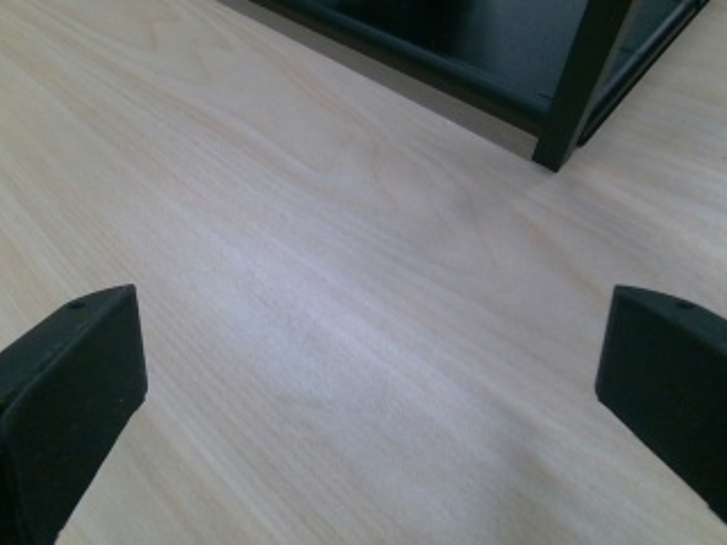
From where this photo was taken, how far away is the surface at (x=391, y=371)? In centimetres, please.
13.9 centimetres
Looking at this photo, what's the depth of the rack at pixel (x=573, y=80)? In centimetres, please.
14.9 centimetres
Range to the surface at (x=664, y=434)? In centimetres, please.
8.4 centimetres
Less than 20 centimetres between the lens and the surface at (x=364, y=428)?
yes
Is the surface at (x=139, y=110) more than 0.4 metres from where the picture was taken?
no
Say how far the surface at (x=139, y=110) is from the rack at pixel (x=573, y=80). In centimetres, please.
16.1 centimetres
